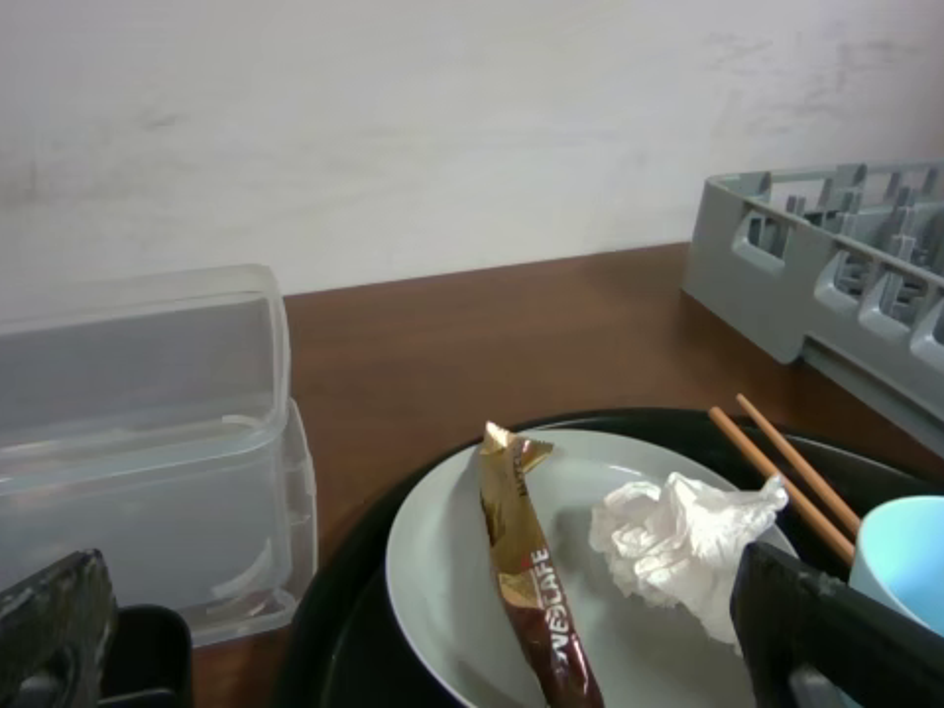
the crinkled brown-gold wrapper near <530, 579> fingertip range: 19.1 cm
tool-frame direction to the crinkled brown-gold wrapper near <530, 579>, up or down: down
